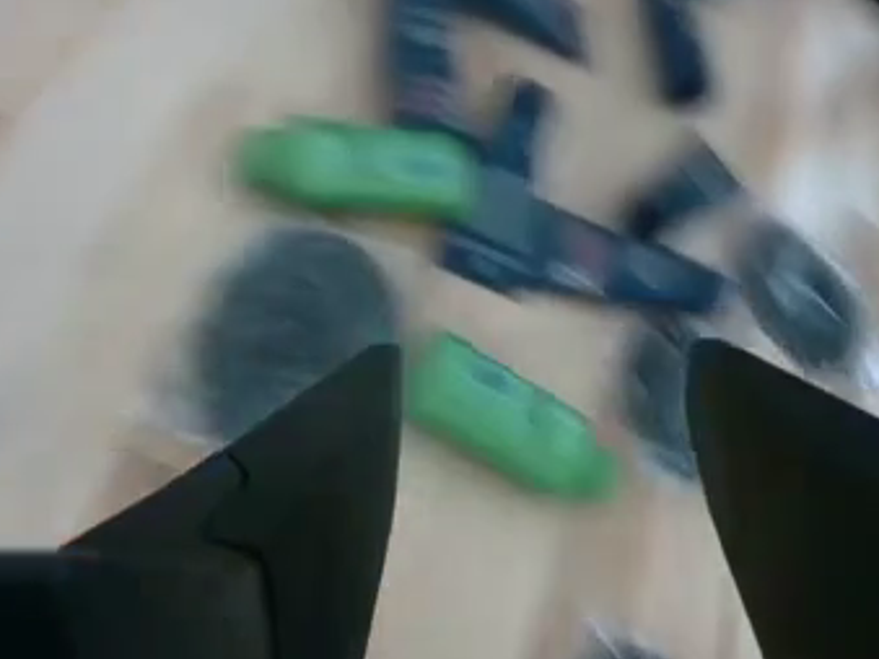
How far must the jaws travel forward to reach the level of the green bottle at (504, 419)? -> Roughly 7.3 in.
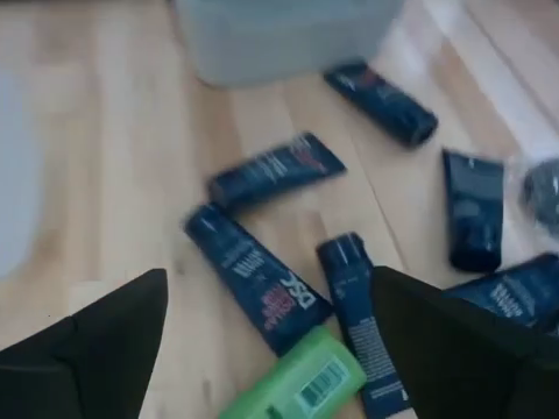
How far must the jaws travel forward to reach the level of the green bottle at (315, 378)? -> Roughly 2.2 in.
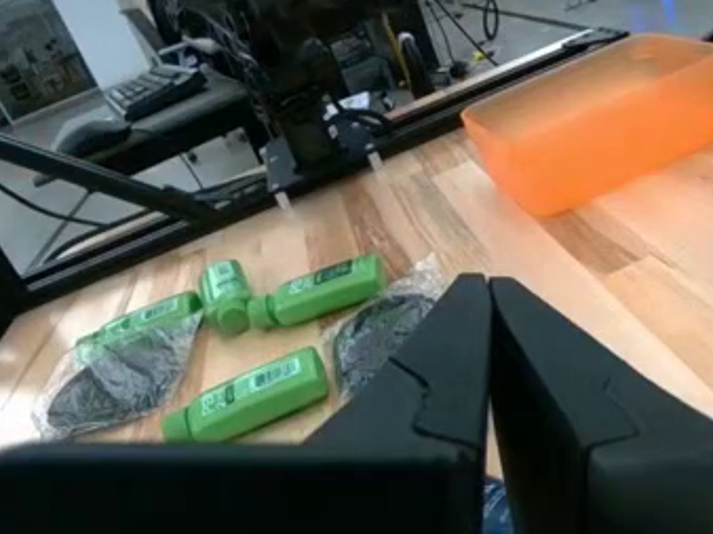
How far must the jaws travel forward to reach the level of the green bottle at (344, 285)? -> Roughly 13.0 in.
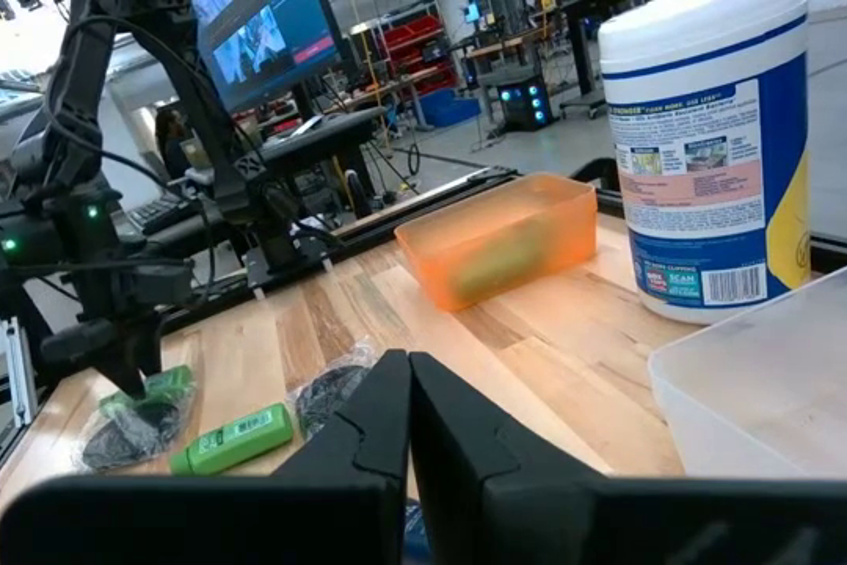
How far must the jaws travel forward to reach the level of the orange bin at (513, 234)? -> Roughly 14.4 in.
